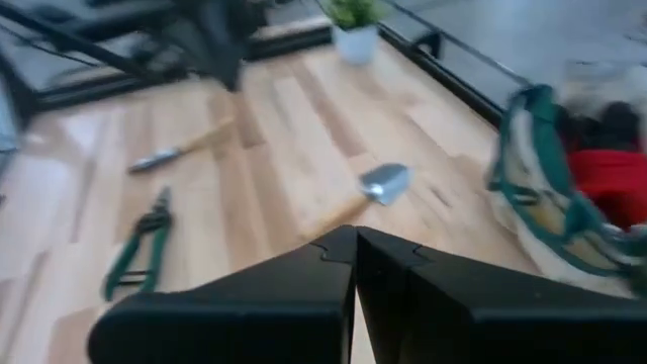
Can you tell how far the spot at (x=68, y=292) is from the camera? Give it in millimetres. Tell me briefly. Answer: The spot at (x=68, y=292) lies at roughly 351 mm from the camera.
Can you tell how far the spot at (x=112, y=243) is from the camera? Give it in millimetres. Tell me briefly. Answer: The spot at (x=112, y=243) lies at roughly 392 mm from the camera.
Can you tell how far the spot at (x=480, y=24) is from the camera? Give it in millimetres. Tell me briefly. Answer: The spot at (x=480, y=24) lies at roughly 2658 mm from the camera.
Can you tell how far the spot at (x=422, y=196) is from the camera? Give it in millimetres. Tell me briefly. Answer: The spot at (x=422, y=196) lies at roughly 400 mm from the camera.
